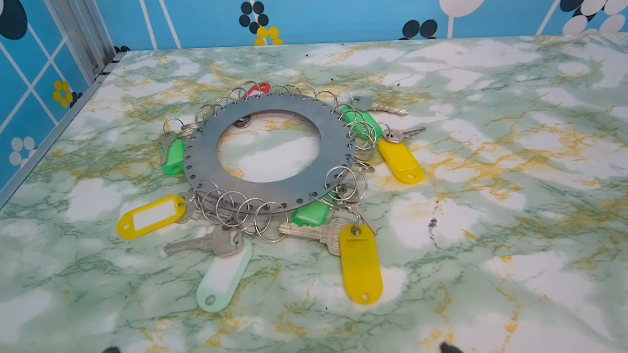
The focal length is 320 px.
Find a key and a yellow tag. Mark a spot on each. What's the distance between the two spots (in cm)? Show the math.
Key: at (326, 232), depth ≈ 21.2 cm
Yellow tag: at (361, 268), depth ≈ 19.2 cm
Offset across the image ≈ 2.4 cm
Depth offset = 21.2 − 19.2 = 2.0 cm
Distance = √(offset across the image² + depth offset²) = √(2.4² + 2.0²) = 3.1 cm
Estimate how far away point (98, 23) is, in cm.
42.4
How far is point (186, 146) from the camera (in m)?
0.271
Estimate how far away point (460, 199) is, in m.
0.222
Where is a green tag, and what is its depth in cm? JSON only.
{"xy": [177, 149], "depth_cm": 27.8}
